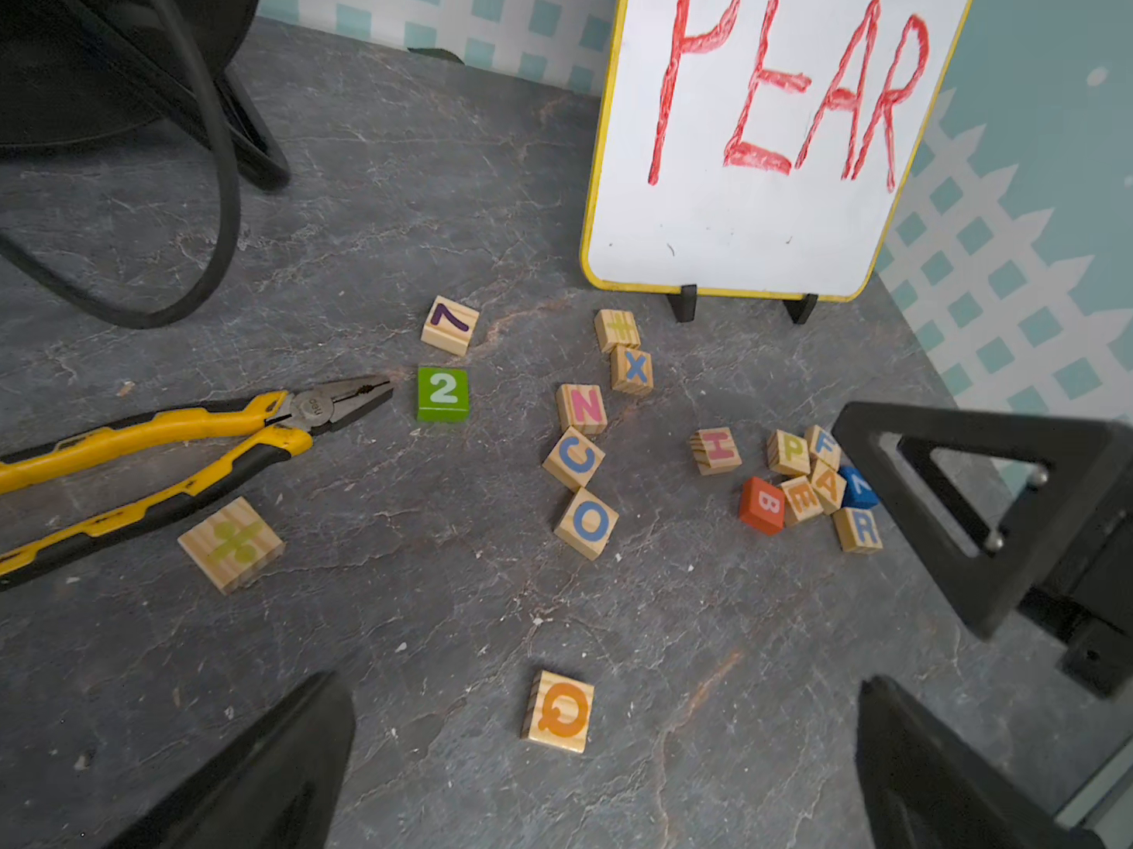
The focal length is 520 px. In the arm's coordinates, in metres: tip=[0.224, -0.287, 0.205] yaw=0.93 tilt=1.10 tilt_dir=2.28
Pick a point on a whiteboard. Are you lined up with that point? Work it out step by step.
Whiteboard: at (728, 204)
Spot straight below the gripper: (434, 748)
Offset right in the picture ≈ 0.158 m
Offset up in the picture ≈ 0.350 m
Picture right, in the arm's axes = (cos(yaw), sin(yaw)) = (cos(0.93), sin(0.93)) = (0.598, 0.802)
Picture up, in the arm's axes = (-sin(yaw), cos(yaw)) = (-0.802, 0.598)
Move = offset right × picture right + offset up × picture up = 0.158 × (0.598, 0.802) + 0.350 × (-0.802, 0.598) = (-0.186, 0.336) m
New position = tip + move = (0.224, -0.287) + (-0.186, 0.336) = (0.038, 0.049) m
Distance to move = √((-0.186)² + 0.336²) = 0.384 m
Lined up (within 0.02 m)? 0.384 ≥ 0.02, so no
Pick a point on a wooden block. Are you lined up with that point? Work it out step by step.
Wooden block: at (232, 543)
Spot straight below the gripper: (434, 748)
Offset right in the picture ≈ -0.106 m
Offset up in the picture ≈ 0.073 m
Picture right, in the arm's axes = (cos(yaw), sin(yaw)) = (cos(0.93), sin(0.93)) = (0.598, 0.802)
Picture up, in the arm's axes = (-sin(yaw), cos(yaw)) = (-0.802, 0.598)
Move = offset right × picture right + offset up × picture up = -0.106 × (0.598, 0.802) + 0.073 × (-0.802, 0.598) = (-0.122, -0.041) m
New position = tip + move = (0.224, -0.287) + (-0.122, -0.041) = (0.102, -0.328) m
Distance to move = √((-0.122)² + (-0.041)²) = 0.129 m
Lined up (within 0.02 m)? 0.129 ≥ 0.02, so no
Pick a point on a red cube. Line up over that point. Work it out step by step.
Red cube: at (764, 504)
Spot straight below the gripper: (434, 748)
Offset right in the picture ≈ 0.208 m
Offset up in the picture ≈ 0.145 m
Picture right, in the arm's axes = (cos(yaw), sin(yaw)) = (cos(0.93), sin(0.93)) = (0.598, 0.802)
Picture up, in the arm's axes = (-sin(yaw), cos(yaw)) = (-0.802, 0.598)
Move = offset right × picture right + offset up × picture up = 0.208 × (0.598, 0.802) + 0.145 × (-0.802, 0.598) = (0.008, 0.254) m
New position = tip + move = (0.224, -0.287) + (0.008, 0.254) = (0.232, -0.033) m
Distance to move = √(0.008² + 0.254²) = 0.254 m
Lined up already (within 0.02 m)? 0.254 ≥ 0.02, so no
